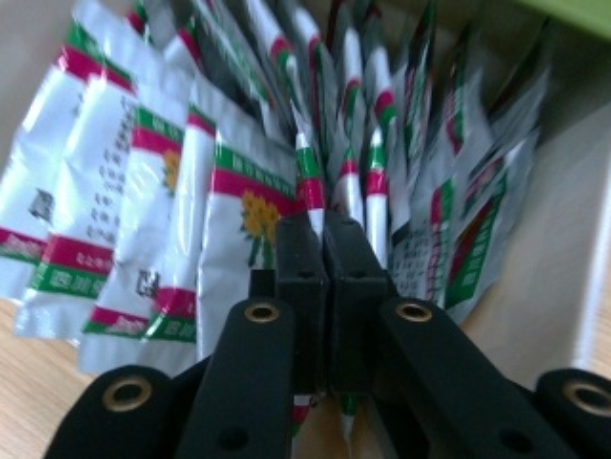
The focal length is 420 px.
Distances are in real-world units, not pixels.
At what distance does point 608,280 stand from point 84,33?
25.9 cm

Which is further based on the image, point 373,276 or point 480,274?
point 480,274

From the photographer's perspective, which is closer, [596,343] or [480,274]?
[480,274]

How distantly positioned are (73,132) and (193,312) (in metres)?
0.06

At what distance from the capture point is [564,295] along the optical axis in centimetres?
8.1

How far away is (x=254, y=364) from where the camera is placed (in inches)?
2.37

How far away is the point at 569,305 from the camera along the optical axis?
3.08 inches

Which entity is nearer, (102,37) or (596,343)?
(102,37)

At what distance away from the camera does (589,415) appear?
56mm

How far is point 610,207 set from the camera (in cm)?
8.4

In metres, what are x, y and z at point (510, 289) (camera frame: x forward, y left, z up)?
(0.099, -0.047, -0.014)

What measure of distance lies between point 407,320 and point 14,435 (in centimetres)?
14.5

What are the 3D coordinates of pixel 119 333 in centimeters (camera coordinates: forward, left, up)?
(10.0, 4.7, -2.6)

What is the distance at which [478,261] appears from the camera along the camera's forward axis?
111mm

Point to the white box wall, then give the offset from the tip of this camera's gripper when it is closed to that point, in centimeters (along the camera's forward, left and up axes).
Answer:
[562, 238], offset (-2.2, -5.4, 0.7)

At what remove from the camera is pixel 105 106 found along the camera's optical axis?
0.356 ft

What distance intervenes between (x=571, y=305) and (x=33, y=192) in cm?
11.8

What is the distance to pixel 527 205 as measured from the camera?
11.3 cm
